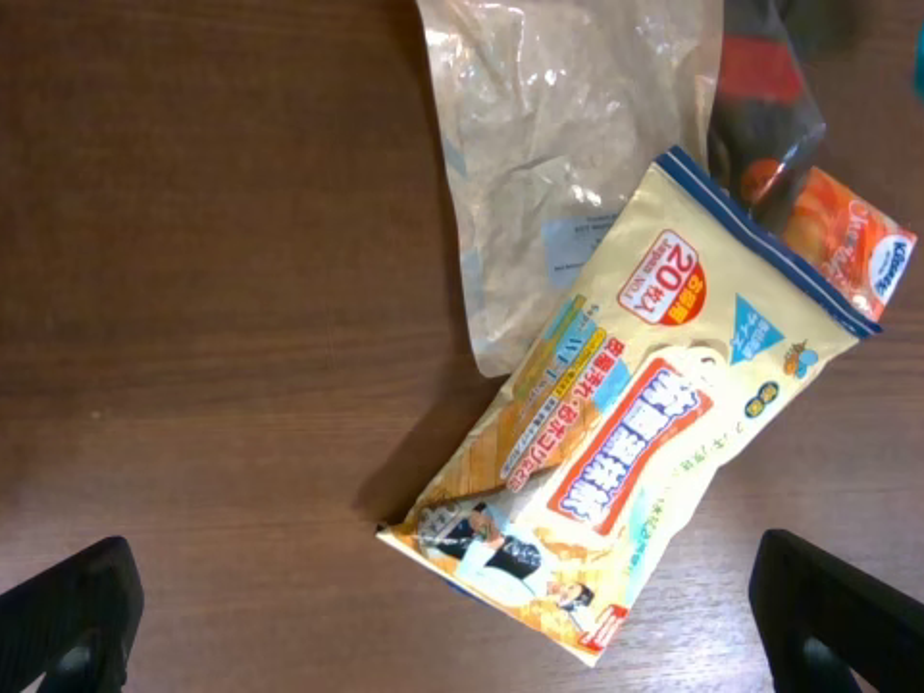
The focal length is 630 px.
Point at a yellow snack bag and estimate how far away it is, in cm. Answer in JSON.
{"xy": [703, 324], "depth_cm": 27.4}
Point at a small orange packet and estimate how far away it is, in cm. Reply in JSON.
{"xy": [840, 233], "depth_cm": 31.0}
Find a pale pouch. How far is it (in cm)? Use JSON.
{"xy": [574, 79], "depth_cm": 28.6}
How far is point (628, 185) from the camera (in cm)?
29.0
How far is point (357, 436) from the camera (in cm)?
30.7
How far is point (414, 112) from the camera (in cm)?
30.0
